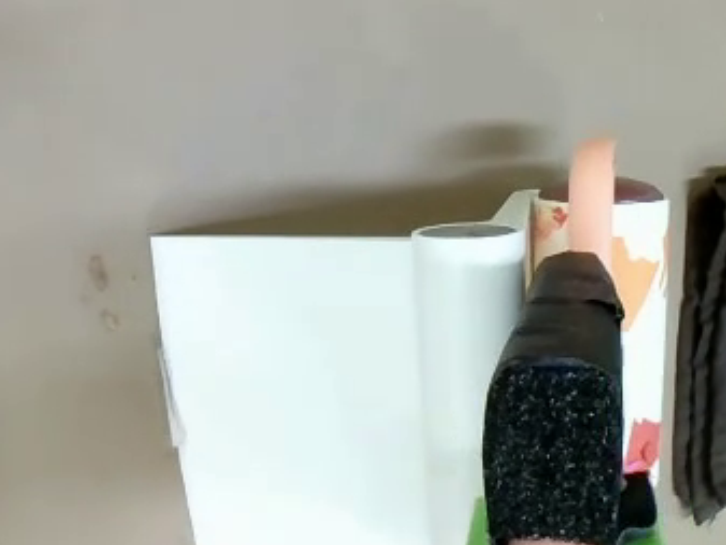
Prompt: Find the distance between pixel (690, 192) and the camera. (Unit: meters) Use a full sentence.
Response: The estimated depth of pixel (690, 192) from the camera is 0.305 m.

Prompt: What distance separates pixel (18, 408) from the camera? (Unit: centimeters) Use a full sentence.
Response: From the viewpoint of this photo, pixel (18, 408) is 21.8 cm away.

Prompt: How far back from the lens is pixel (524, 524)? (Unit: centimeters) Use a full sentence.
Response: From the viewpoint of this photo, pixel (524, 524) is 10.2 cm away.

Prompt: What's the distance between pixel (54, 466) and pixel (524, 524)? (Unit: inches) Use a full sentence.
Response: Taking depth into account, pixel (54, 466) and pixel (524, 524) are 6.8 in apart.

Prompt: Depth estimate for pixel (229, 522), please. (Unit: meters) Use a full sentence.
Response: Measured from the camera, pixel (229, 522) is 0.233 m away.

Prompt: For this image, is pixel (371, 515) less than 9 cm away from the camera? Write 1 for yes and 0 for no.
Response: 0

